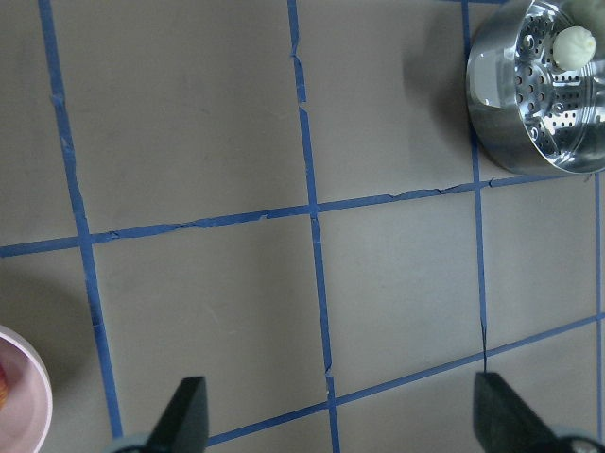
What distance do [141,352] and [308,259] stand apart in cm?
20.0

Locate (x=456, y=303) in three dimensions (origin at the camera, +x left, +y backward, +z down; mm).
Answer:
(-198, -583, 107)

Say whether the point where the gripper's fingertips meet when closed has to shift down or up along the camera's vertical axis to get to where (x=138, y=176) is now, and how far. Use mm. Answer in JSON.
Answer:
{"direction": "up", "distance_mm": 105}

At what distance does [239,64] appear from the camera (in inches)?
17.72

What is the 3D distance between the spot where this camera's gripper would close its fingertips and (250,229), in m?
0.324

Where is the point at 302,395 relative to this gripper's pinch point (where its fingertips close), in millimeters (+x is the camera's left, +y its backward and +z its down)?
(17, -352, 142)

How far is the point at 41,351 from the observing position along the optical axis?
0.407m

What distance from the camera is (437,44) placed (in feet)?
1.753

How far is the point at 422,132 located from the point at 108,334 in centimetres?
41.8

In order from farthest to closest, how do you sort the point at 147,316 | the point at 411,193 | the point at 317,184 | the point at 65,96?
the point at 411,193, the point at 317,184, the point at 147,316, the point at 65,96

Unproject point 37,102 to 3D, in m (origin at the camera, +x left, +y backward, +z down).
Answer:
(0.241, -0.388, -0.108)

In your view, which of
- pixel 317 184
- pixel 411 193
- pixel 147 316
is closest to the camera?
pixel 147 316

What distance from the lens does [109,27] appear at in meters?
0.403

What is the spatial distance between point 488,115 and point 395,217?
0.165 m

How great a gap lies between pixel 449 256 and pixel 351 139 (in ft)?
0.677

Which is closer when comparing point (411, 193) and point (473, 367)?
point (411, 193)

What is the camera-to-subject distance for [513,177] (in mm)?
601

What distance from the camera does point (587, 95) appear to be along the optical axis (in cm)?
59.4

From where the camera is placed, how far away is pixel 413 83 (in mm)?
528

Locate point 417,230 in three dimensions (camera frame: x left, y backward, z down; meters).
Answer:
(-0.137, -0.550, 0.009)

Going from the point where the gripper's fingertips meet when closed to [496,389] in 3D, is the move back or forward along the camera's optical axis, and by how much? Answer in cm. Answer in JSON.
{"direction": "back", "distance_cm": 2.8}

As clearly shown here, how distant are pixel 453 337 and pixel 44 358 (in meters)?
0.478

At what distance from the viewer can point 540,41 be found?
55.8cm

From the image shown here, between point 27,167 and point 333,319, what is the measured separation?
350mm

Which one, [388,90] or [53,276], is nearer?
[53,276]

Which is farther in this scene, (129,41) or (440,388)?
(440,388)

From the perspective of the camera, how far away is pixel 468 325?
0.595 meters
